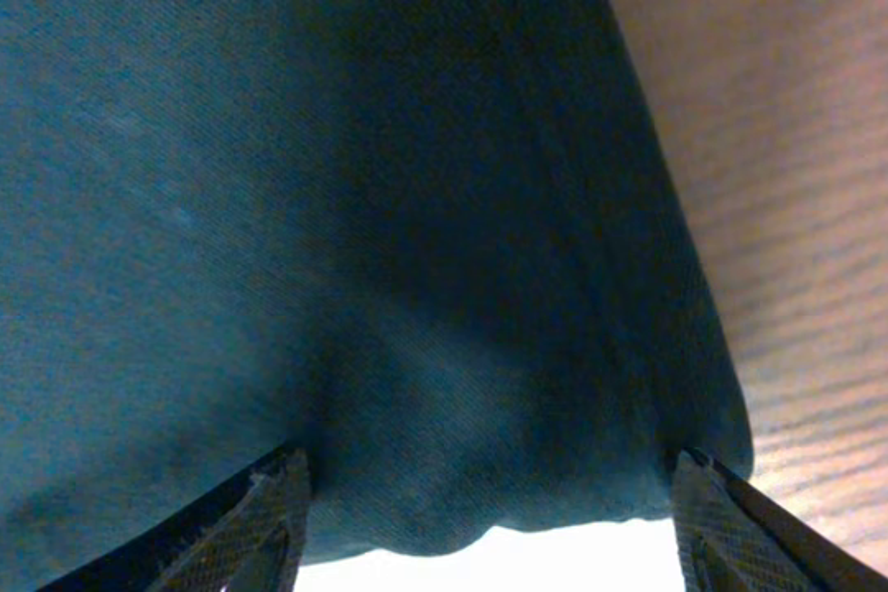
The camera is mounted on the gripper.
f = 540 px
- Is the black fabric at (329, 240) left or right of the gripper, and by how much?
- In the left-right direction, the black fabric at (329, 240) is displaced from the claw by 2.9 centimetres left.
- vertical offset, wrist-cam image, gripper line to the black fabric at (329, 240)
- In the eye-in-hand camera, the up/down gap between the gripper's aim and the black fabric at (329, 240) is 4.0 centimetres up.
- Along the tool's pointing axis, how far past the tip is the black fabric at (329, 240)?
- The axial distance from the jaws to the black fabric at (329, 240) is 2.0 centimetres.
